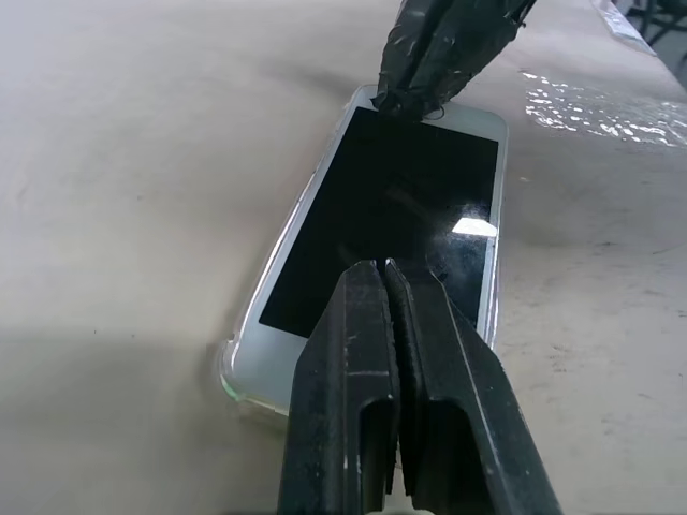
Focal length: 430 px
Can you tell me whether the white smartphone at (386, 215) or the spot at (83, 402) is closer to the camera? Reply in plain English.
Answer: The spot at (83, 402) is nearer the lens.
Determine whether the spot at (362, 322) is positioned farther from the camera than the spot at (593, 273).
Answer: no
Find the depth of the spot at (586, 489). A rough figure will do. Reply in plain English.
Answer: Its depth is about 3 inches.
Compare the depth of the spot at (167, 349) and the spot at (78, 209). Which is farther? Reply in plain English.
Answer: It would be the spot at (78, 209).
From this vantage point, how far off is the spot at (556, 340)? A rough figure will do. Reply in plain English.
Answer: Somewhere near 4 inches.
Tell me the distance between the spot at (362, 322) and the spot at (167, 349). A rough figure will do. Reply in plain English.
Answer: That's roughly 2 inches.
